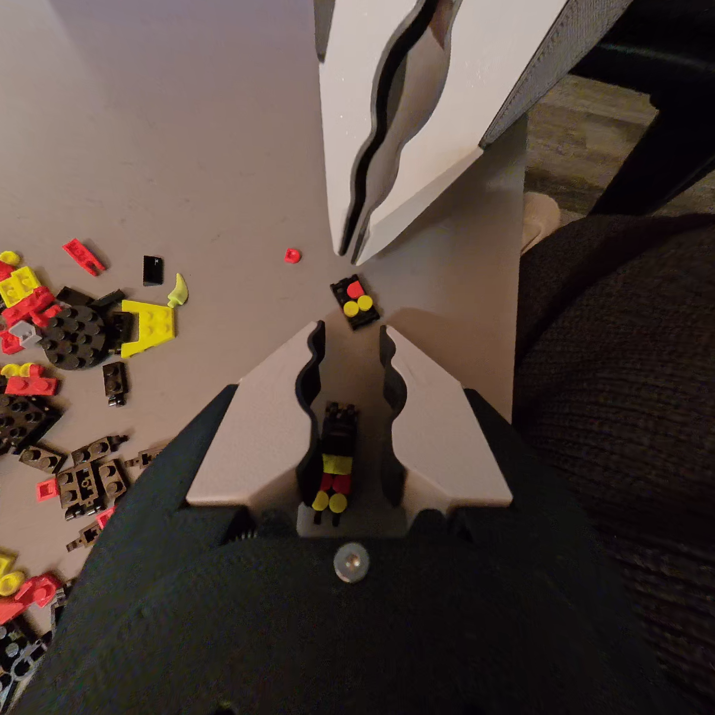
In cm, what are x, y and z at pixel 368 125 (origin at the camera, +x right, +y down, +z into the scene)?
(0.4, -8.0, 10.4)

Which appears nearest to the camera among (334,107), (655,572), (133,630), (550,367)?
(133,630)

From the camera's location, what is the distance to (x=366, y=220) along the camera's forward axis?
0.394 ft

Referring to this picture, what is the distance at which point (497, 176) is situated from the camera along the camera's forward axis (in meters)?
0.198

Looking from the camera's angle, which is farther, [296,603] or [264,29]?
[264,29]

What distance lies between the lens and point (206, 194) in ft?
0.587

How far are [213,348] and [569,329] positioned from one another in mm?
180

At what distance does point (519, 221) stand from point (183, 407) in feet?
0.730

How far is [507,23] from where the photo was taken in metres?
0.082

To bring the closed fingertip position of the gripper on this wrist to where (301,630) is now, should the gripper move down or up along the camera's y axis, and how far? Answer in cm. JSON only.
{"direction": "down", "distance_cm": 5.3}

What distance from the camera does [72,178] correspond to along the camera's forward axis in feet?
0.573

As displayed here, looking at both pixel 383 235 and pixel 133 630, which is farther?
pixel 383 235

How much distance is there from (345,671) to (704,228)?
8.32 inches

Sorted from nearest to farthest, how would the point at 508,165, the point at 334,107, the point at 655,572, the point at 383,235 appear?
the point at 655,572, the point at 334,107, the point at 383,235, the point at 508,165

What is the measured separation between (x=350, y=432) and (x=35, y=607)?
147 mm

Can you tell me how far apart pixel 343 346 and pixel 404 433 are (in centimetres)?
8.9

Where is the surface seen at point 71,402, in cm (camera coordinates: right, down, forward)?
(-13.8, 2.2, 14.4)

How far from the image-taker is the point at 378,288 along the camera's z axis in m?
0.172

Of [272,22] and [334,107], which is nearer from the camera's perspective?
[334,107]

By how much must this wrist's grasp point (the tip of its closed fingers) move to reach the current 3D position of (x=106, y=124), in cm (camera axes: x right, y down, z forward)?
(-15.6, -13.0, 3.3)

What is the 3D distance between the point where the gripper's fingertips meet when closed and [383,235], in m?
0.047

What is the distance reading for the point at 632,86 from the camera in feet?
0.616

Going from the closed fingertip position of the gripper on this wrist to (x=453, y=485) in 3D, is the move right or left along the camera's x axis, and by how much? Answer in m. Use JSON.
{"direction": "right", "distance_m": 0.021}

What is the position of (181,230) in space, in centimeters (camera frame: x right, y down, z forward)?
(-10.1, -7.3, 17.2)

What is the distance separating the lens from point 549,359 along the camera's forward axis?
0.151 metres

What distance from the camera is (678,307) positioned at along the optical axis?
0.420 feet
